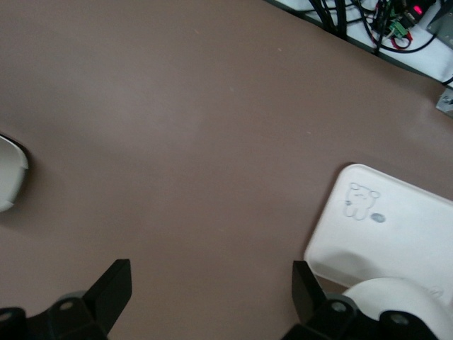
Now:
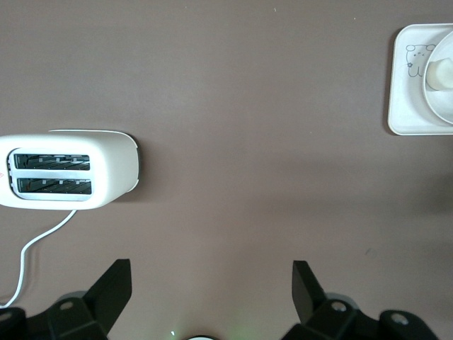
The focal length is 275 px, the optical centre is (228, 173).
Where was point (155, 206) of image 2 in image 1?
[20, 238]
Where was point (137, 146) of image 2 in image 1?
[28, 167]
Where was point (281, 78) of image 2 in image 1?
[210, 161]
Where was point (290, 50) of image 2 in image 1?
[231, 136]
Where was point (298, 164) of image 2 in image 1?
[194, 258]
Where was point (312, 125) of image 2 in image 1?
[225, 222]
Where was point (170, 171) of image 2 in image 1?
[53, 208]
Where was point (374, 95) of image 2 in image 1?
[301, 219]
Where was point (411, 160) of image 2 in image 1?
hidden
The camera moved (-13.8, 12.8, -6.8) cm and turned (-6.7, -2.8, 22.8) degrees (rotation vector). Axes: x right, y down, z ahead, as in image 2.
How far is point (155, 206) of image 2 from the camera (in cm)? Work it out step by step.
In image 1: (20, 238)
Lens distortion: small
Corrected for the turn = (20, 238) rotated by (6.7, 2.8, -22.8) degrees = (79, 272)
Parallax in x = 79 - 155 = -76 px
Pixels from centre = 79 - 228 = -149 px
Depth = (focal length * move right - pixels from centre * move ahead) / parallax = (275 * (-13.8) - (-149) * (-6.8)) / (-76) = (-3795 - 1013.2) / (-76) = -4808.2 / (-76) = 63.3 cm
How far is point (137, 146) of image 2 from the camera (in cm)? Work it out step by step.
In image 1: (28, 167)
Lens distortion: small
Corrected for the turn = (28, 167) rotated by (6.7, 2.8, -22.8) degrees = (55, 209)
Parallax in x = 55 - 137 = -82 px
Pixels from centre = 55 - 228 = -173 px
Depth = (focal length * move right - pixels from centre * move ahead) / parallax = (275 * (-13.8) - (-173) * (-6.8)) / (-82) = (-3795 - 1176.4) / (-82) = -4971.4 / (-82) = 60.6 cm
